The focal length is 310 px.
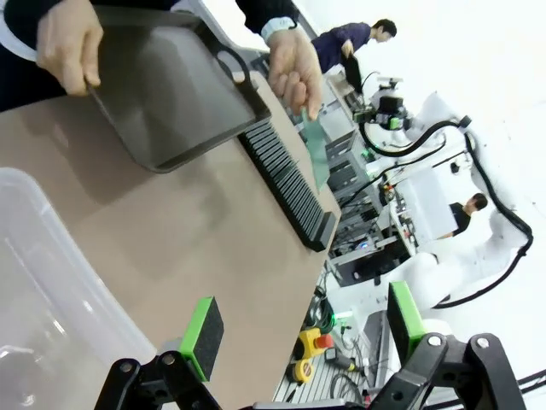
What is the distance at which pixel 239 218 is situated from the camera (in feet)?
2.014

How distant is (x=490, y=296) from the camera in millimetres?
2789

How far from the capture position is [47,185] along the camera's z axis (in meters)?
0.308

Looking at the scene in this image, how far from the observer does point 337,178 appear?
2859 mm

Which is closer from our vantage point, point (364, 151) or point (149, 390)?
point (149, 390)

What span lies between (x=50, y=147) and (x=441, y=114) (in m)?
0.897

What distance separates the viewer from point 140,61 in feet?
1.373

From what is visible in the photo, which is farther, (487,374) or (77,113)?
(77,113)

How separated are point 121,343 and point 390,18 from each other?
12.872 feet

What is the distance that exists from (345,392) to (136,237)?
2.985ft

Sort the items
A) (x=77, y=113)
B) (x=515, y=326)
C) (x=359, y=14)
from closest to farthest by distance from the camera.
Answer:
1. (x=77, y=113)
2. (x=515, y=326)
3. (x=359, y=14)

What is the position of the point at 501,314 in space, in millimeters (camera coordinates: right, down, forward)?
(2483, 1141, 2580)

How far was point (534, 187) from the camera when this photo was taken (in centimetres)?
302.4

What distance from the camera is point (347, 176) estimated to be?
2.795m

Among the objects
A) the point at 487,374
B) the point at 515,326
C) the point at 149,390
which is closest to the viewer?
the point at 487,374

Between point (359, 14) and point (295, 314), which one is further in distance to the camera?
point (359, 14)

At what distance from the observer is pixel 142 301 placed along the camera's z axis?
36.5 cm

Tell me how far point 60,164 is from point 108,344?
234mm

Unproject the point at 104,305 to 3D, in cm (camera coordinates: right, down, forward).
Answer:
(-14.6, 8.3, 23.3)

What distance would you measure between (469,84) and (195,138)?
3.774 meters

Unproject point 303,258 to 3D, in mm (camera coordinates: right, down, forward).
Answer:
(76, 121, 765)

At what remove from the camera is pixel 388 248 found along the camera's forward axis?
3.027 meters

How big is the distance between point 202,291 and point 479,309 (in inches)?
139.02
